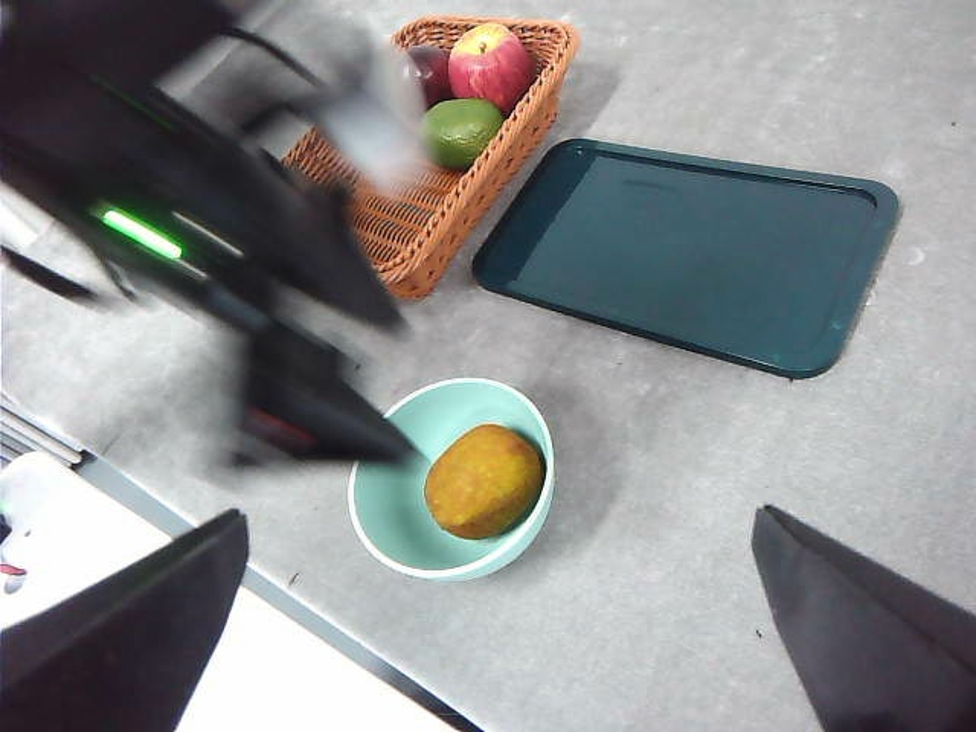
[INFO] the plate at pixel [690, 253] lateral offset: 0.13 m right
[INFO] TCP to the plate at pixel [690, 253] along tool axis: 0.37 m
